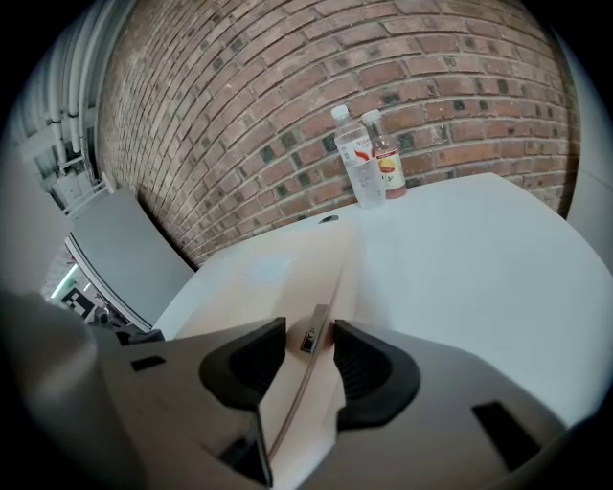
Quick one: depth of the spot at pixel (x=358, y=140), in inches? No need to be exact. 9 inches
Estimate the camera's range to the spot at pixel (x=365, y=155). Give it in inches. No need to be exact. 10 inches
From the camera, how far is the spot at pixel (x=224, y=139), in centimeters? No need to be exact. 36 centimeters
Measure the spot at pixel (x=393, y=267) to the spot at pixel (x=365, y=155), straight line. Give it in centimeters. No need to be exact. 22 centimeters
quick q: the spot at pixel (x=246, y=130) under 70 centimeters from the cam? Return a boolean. True
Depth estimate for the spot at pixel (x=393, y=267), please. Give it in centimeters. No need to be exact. 18 centimeters
